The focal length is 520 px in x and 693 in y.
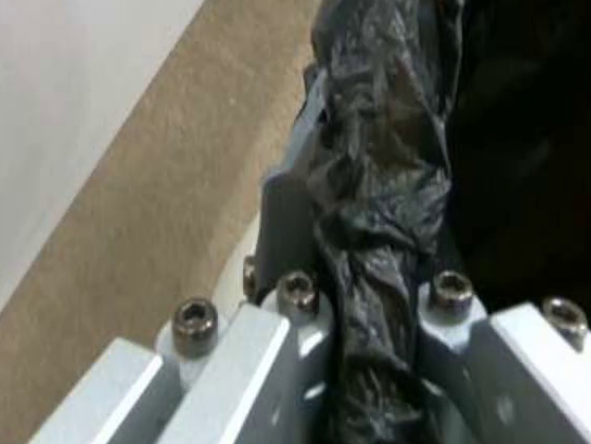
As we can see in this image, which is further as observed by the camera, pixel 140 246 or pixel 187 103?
pixel 187 103

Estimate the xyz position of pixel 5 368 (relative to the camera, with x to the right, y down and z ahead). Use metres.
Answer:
(-0.270, 0.102, 0.488)

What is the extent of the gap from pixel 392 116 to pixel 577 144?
0.141m

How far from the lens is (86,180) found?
0.561 meters

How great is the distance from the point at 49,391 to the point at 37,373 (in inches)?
0.69

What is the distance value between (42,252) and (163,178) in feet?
0.461

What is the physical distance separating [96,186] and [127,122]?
74 millimetres

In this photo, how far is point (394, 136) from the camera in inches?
4.17

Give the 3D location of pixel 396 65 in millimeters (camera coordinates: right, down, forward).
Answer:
(21, -25, 107)

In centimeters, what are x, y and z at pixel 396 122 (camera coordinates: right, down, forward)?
(2.1, -1.6, 10.6)

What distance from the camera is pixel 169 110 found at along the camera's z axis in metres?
0.631

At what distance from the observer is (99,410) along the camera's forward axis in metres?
0.074

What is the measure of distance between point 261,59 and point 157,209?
22.8 centimetres

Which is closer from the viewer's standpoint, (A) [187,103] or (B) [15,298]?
(B) [15,298]

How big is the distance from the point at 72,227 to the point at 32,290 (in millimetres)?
61

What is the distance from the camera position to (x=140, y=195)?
0.584 metres

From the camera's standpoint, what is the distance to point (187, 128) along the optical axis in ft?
2.073

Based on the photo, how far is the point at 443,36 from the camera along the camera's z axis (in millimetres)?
115

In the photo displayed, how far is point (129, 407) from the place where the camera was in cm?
7.6

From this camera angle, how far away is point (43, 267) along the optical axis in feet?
1.726
